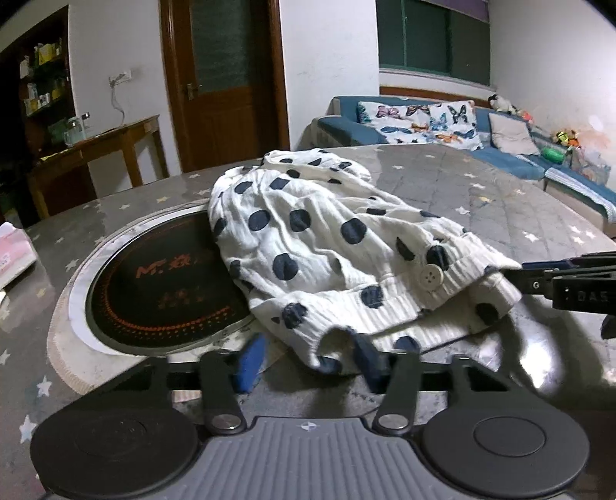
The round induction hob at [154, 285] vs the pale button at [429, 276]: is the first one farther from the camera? yes
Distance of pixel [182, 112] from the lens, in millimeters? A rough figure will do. 1729 mm
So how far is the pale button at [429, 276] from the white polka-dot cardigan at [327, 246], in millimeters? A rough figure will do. 80 mm
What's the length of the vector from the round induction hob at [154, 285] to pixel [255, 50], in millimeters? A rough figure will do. 2332 mm
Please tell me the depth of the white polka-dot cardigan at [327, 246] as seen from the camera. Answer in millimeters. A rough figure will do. 217 mm
